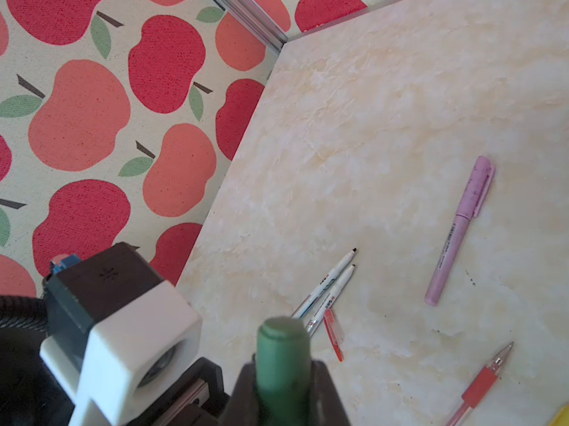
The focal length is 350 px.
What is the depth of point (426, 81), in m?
0.434
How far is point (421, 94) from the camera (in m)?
0.431
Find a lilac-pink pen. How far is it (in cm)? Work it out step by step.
Location: (480, 179)
Edge pixels: (430, 305), (488, 159)
Apparent size = √((488 - 430)² + (305 - 159)²) = 157 px
Real size ≈ 13.6 cm
Depth = focal length × real size / apparent size = 350 × 13.6 / 157 = 30.3 cm
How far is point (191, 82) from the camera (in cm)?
73.3
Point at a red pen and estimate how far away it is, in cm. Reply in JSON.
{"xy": [487, 377], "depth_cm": 26.0}
